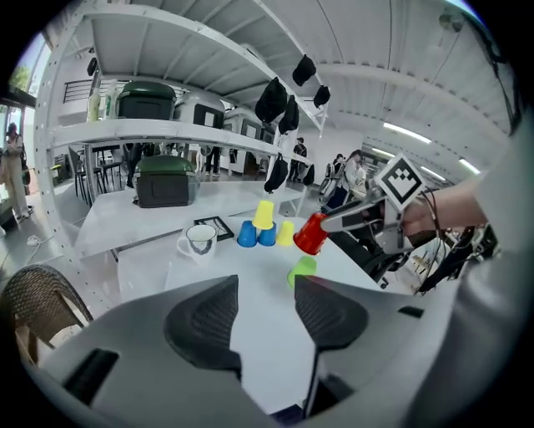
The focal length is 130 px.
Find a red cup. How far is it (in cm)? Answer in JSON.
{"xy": [310, 234], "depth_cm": 24.2}
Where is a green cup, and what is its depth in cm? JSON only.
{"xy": [303, 270], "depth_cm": 29.5}
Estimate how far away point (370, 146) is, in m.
3.916
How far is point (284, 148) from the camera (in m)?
1.714
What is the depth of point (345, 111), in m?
2.735
